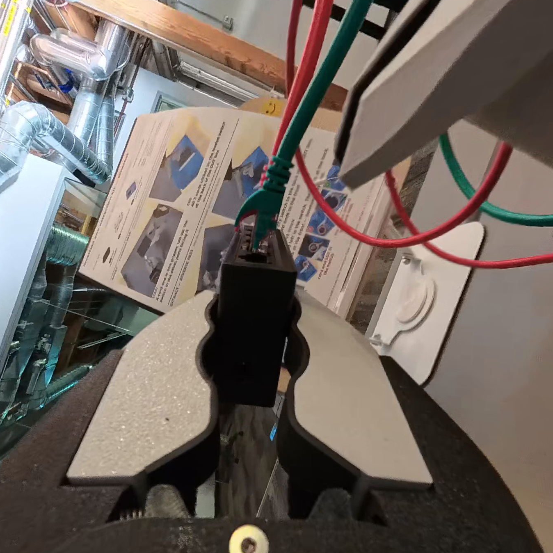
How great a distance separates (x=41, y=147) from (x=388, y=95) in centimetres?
362.1

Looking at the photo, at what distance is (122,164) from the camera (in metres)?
0.565

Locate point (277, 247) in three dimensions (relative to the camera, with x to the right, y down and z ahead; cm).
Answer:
(0.0, -0.9, 12.6)

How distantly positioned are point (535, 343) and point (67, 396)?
36.2 centimetres

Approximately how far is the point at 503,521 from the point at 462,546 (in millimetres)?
10

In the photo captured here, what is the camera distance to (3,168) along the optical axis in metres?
2.295

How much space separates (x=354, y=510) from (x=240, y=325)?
62mm

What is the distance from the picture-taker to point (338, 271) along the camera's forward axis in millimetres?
393

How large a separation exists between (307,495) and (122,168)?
0.579m

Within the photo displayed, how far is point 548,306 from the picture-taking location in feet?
1.014

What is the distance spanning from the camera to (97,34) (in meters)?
3.084

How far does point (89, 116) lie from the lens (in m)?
3.172

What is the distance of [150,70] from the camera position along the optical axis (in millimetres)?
4276

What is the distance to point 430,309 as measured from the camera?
45.4cm

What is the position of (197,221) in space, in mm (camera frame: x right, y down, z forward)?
(-106, -67, 440)

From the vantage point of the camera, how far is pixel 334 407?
0.075 meters

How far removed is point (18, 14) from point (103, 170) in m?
1.166

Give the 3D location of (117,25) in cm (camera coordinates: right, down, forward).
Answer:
(-133.4, -203.3, 292.5)
